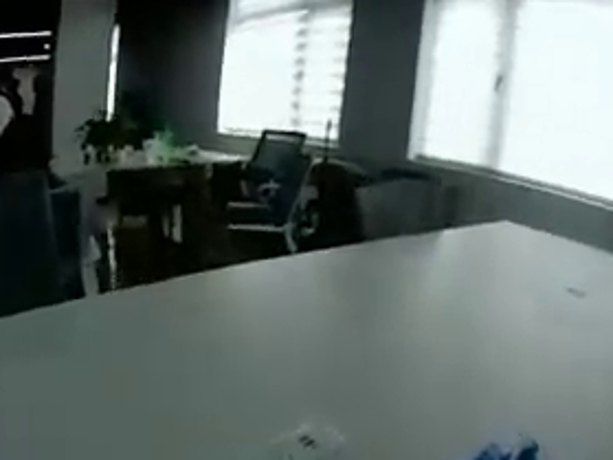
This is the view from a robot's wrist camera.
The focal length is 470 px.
The distance from the camera to the spot at pixel (389, 166) is 9.7 feet.
The spot at pixel (589, 73) is at a depth of 6.3 feet.
The vector from the spot at pixel (295, 100) to the spot at pixel (589, 73) has a length of 7.5 feet.
The z-distance from the camera to the spot at pixel (196, 56) is 15.4 feet.
The camera depth at the spot at pixel (324, 379) is 2.0 feet.
Between the spot at pixel (389, 166) and the spot at pixel (196, 56), the distance is 9.4 feet.
